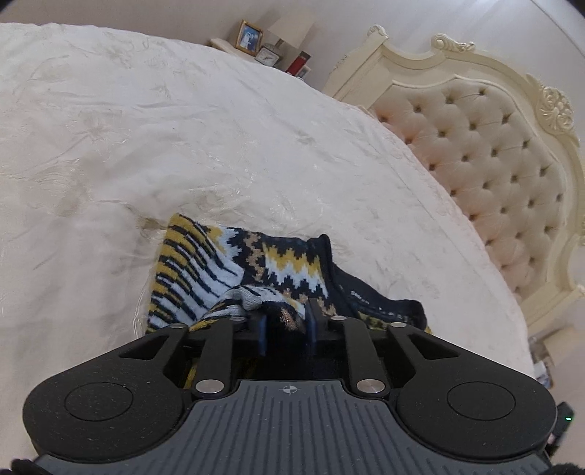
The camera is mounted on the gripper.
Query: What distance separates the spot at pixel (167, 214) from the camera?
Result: Roughly 18.9 centimetres.
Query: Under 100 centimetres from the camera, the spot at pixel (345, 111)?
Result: Yes.
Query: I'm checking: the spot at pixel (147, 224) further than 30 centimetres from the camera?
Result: No.
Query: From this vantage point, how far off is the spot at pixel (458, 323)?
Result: Roughly 45.0 centimetres.
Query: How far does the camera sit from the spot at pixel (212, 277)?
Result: Roughly 18.0 centimetres.
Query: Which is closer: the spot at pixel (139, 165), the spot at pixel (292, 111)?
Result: The spot at pixel (139, 165).
